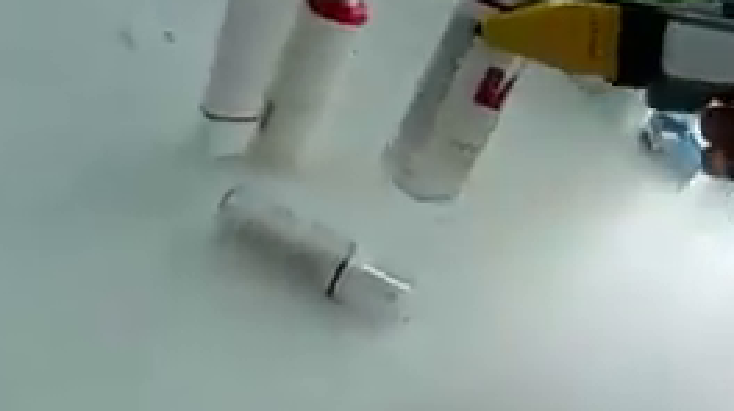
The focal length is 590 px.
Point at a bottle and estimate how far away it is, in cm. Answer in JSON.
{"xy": [449, 123], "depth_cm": 21.6}
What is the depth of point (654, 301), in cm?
52.7
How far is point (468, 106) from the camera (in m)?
0.21
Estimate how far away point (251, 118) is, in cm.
38.4
